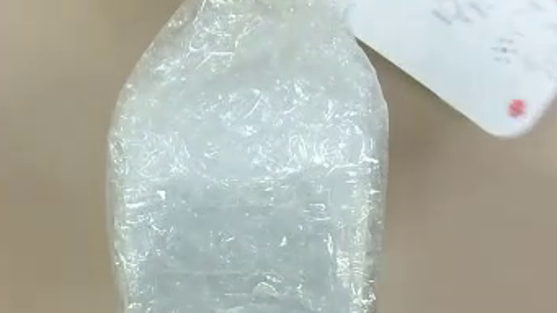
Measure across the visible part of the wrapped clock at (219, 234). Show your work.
True span ≈ 5.4 cm
Edges: (111, 234), (379, 234)
Span in the image = 379 - 111 = 268 px
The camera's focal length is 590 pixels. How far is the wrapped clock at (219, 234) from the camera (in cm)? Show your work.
Distance = focal length × true span / span in the image = 590 × 5.4 / 268 = 11.9 cm
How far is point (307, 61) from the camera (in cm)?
10.9
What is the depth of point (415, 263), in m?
0.34
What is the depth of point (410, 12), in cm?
23.1
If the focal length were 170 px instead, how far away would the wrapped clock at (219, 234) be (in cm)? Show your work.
Distance = focal length × true span / span in the image = 170 × 5.4 / 268 = 3.4 cm
